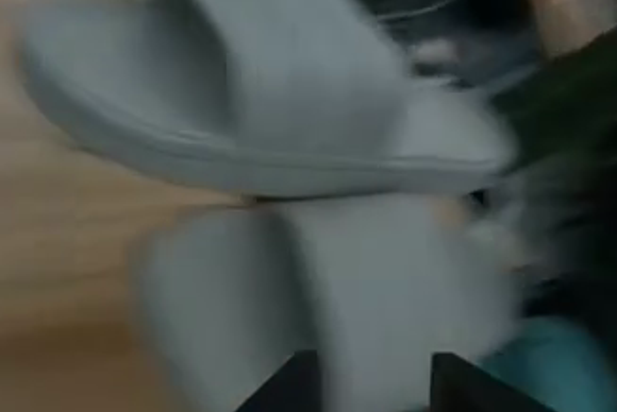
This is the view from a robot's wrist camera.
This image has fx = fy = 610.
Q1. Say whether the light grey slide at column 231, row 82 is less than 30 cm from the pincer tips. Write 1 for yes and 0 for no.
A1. 1

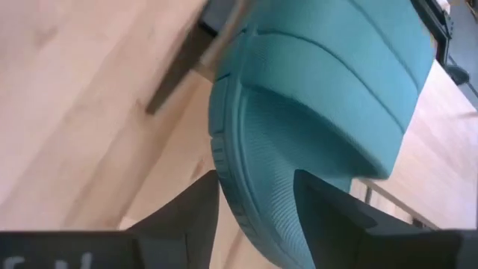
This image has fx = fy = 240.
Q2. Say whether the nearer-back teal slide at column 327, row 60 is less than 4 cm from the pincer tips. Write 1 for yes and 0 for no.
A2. 0

